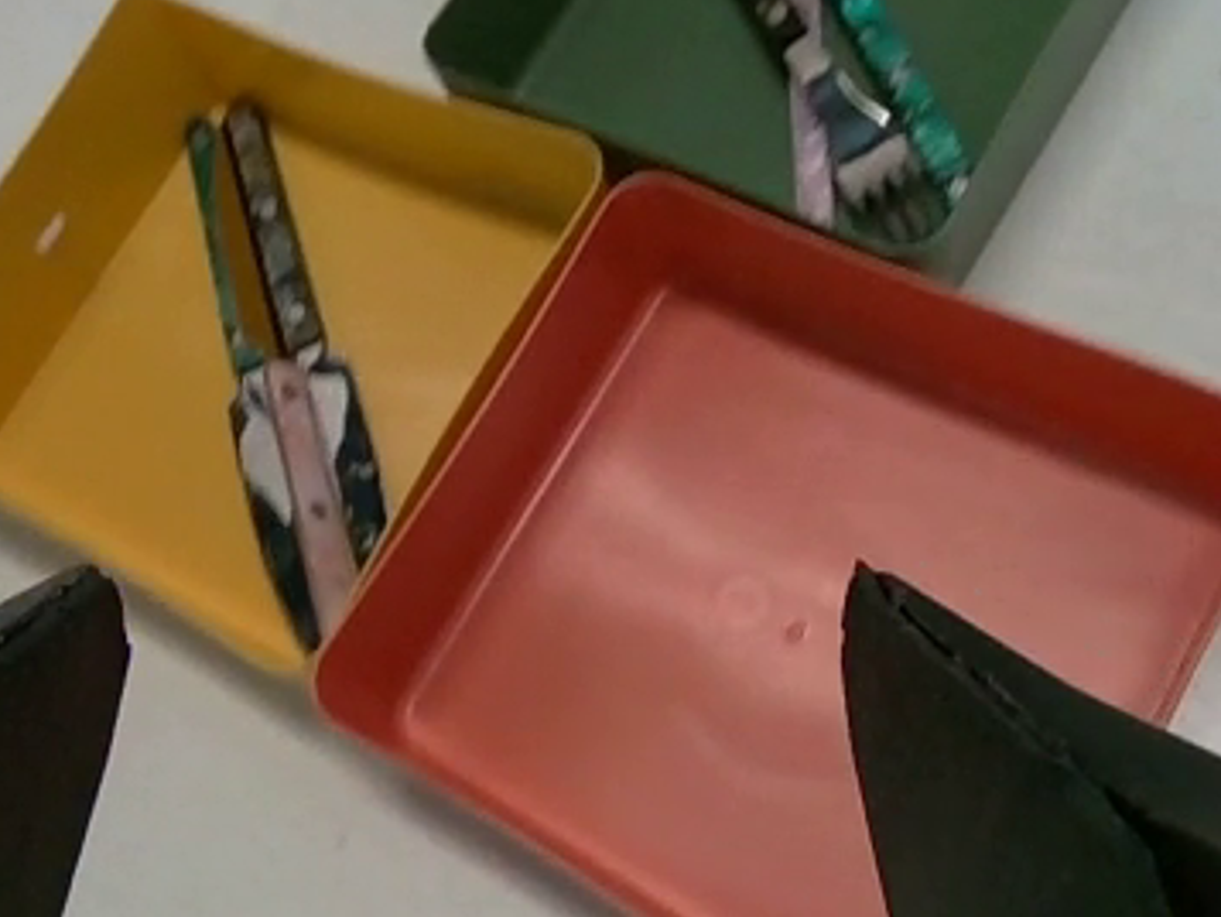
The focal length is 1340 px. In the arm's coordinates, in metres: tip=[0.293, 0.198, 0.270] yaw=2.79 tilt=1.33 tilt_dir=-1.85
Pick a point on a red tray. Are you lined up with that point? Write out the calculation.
Red tray: pixel (737, 412)
Spot straight below the gripper: (752, 884)
Gap right in the image ≈ 0.004 m
Gap up in the image ≈ 0.141 m
Image right, in the arm's axes = (cos(yaw), sin(yaw)) = (cos(2.79), sin(2.79)) = (-0.939, 0.344)
Image up, in the arm's axes = (-sin(yaw), cos(yaw)) = (-0.344, -0.939)
Move = gap right × image right + gap up × image up = 0.004 × (-0.939, 0.344) + 0.141 × (-0.344, -0.939) = (-0.052, -0.131) m
Goal = tip + move = (0.293, 0.198) + (-0.052, -0.131) = (0.241, 0.067) m
Length of the move = √((-0.052)² + (-0.131)²) = 0.141 m
Lined up (within 0.02 m)? 0.141 ≥ 0.02, so no
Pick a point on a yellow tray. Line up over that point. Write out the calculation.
Yellow tray: pixel (53, 371)
Spot straight below the gripper: (752, 884)
Gap right in the image ≈ -0.249 m
Gap up in the image ≈ 0.187 m
Image right, in the arm's axes = (cos(yaw), sin(yaw)) = (cos(2.79), sin(2.79)) = (-0.939, 0.344)
Image up, in the arm's axes = (-sin(yaw), cos(yaw)) = (-0.344, -0.939)
Move = gap right × image right + gap up × image up = -0.249 × (-0.939, 0.344) + 0.187 × (-0.344, -0.939) = (0.169, -0.261) m
Goal = tip + move = (0.293, 0.198) + (0.169, -0.261) = (0.462, -0.063) m
Length of the move = √(0.169² + (-0.261)²) = 0.311 m
Lined up already (within 0.02 m)? 0.311 ≥ 0.02, so no
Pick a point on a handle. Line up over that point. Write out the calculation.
Handle: pixel (860, 5)
Spot straight below the gripper: (752, 884)
Gap right in the image ≈ 0.056 m
Gap up in the image ≈ 0.278 m
Image right, in the arm's axes = (cos(yaw), sin(yaw)) = (cos(2.79), sin(2.79)) = (-0.939, 0.344)
Image up, in the arm's axes = (-sin(yaw), cos(yaw)) = (-0.344, -0.939)
Move = gap right × image right + gap up × image up = 0.056 × (-0.939, 0.344) + 0.278 × (-0.344, -0.939) = (-0.148, -0.242) m
Goal = tip + move = (0.293, 0.198) + (-0.148, -0.242) = (0.145, -0.044) m
Length of the move = √((-0.148)² + (-0.242)²) = 0.284 m
Lined up already (within 0.02 m)? 0.284 ≥ 0.02, so no
